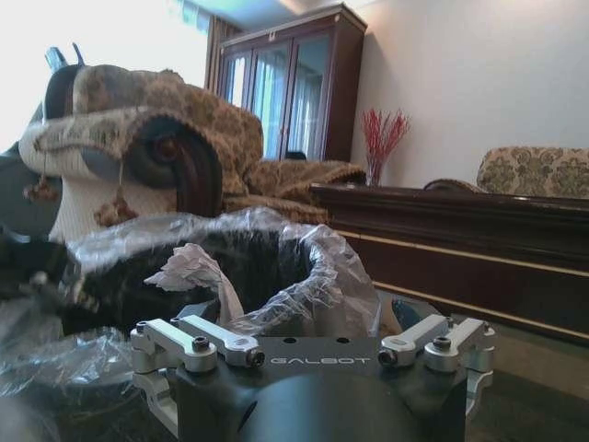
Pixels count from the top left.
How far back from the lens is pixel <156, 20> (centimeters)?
About 331.5 cm

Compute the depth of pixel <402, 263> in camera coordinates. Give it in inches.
About 27.3 in

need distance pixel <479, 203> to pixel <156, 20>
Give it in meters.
About 3.647 m

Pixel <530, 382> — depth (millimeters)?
About 1057 mm

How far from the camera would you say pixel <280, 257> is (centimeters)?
About 35.0 cm

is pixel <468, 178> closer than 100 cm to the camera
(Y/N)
N

